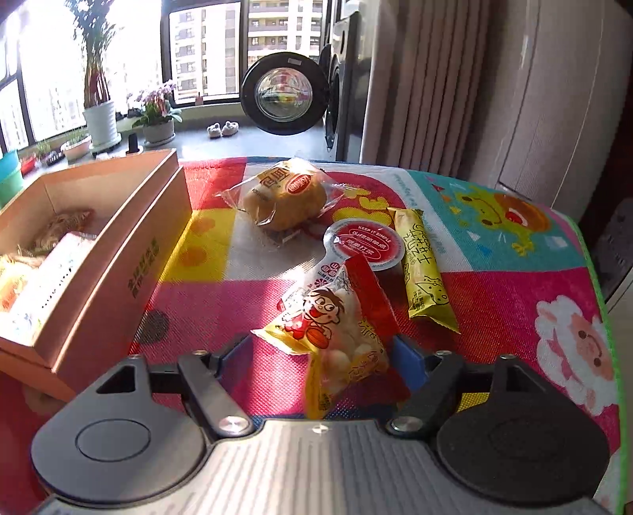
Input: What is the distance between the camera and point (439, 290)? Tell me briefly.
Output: Close to 0.6 feet.
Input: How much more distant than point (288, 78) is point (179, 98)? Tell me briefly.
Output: Estimated 2.3 feet.
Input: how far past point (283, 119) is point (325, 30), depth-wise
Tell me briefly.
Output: by 0.8 feet
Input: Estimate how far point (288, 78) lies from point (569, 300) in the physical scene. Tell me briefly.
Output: Close to 5.3 feet.
